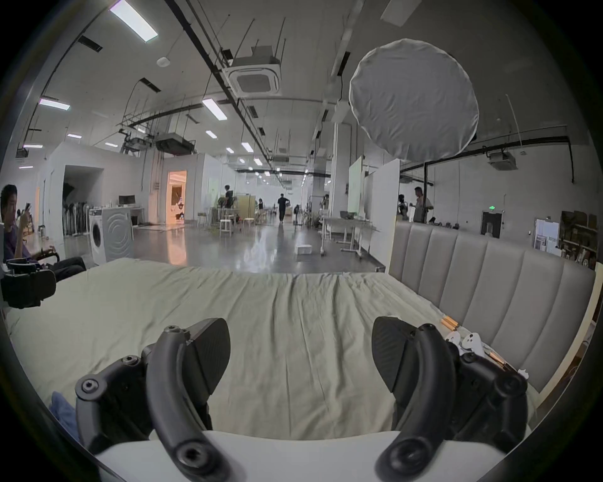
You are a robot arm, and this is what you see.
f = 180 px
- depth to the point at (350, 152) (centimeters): 559.3
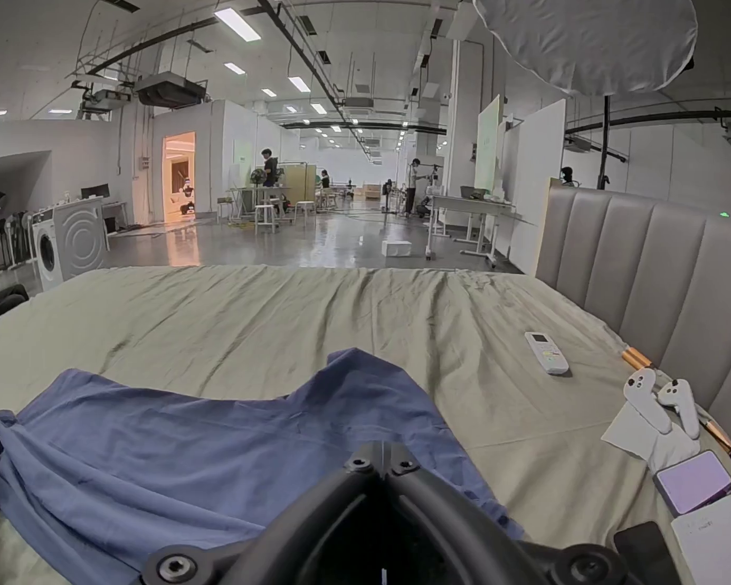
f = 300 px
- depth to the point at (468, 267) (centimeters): 313.2
